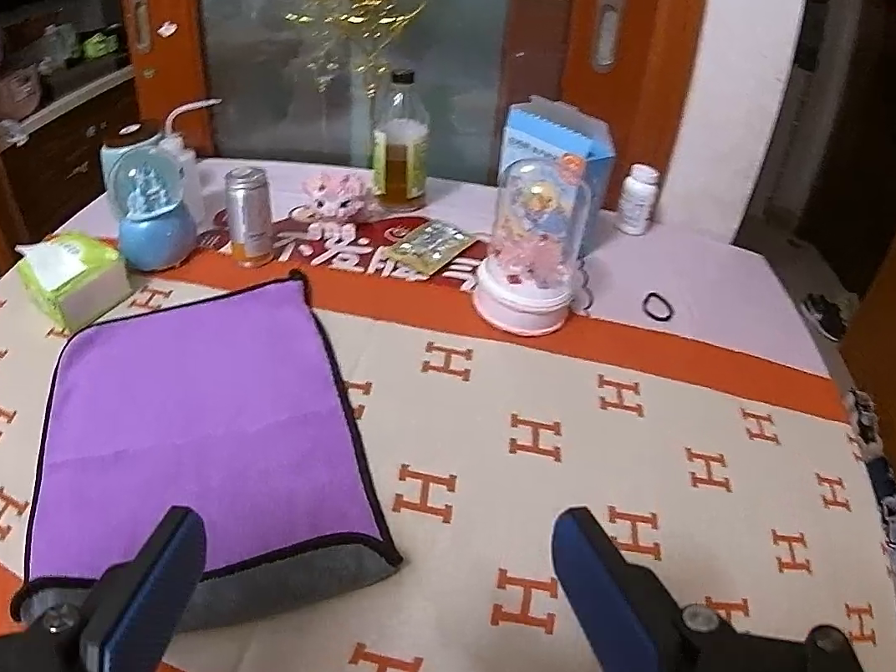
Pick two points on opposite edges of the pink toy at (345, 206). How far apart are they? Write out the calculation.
Physical size ≈ 7.8 cm
Edges: (305, 205), (367, 208)
Apparent size = √((367 − 305)² + (208 − 205)²) = 62 px
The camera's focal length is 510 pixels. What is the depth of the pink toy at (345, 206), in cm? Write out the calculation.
Depth = focal length × physical size ÷ apparent size = 510 × 7.8 ÷ 62 = 64.2 cm
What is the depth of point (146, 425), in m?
0.42
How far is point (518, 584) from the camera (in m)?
0.34
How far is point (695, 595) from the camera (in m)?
0.32
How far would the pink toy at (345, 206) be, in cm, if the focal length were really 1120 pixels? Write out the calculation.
Depth = focal length × physical size ÷ apparent size = 1120 × 7.8 ÷ 62 = 140.9 cm
